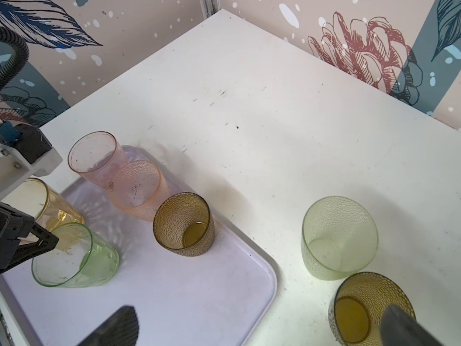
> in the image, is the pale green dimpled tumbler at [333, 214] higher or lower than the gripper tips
higher
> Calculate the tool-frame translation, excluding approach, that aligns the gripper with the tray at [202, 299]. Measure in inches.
left by 3.0 / down by 8.3
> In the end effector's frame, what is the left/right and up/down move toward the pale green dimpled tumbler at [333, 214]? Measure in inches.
right by 3.7 / down by 3.7
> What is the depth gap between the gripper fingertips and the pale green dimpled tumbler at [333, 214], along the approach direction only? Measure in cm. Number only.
19.4
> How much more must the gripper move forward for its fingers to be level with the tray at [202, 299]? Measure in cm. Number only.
17.4
